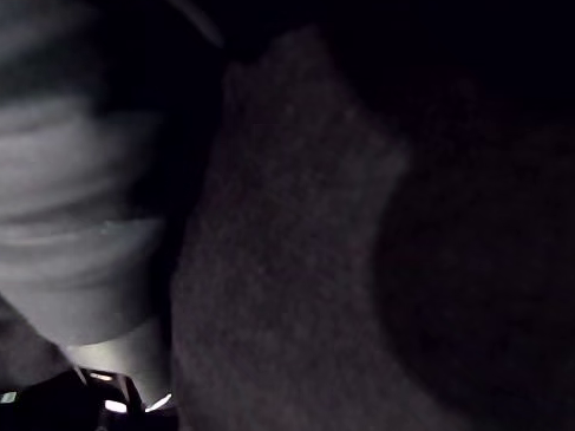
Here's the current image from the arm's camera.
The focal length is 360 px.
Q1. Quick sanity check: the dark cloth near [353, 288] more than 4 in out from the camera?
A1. No.

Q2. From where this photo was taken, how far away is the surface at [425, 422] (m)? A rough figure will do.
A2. Close to 0.04 m.

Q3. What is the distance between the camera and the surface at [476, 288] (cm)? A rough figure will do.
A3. It's about 5 cm away.

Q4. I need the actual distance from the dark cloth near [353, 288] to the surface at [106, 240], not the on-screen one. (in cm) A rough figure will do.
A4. Best guess: 4 cm.

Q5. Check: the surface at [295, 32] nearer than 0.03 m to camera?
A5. No.

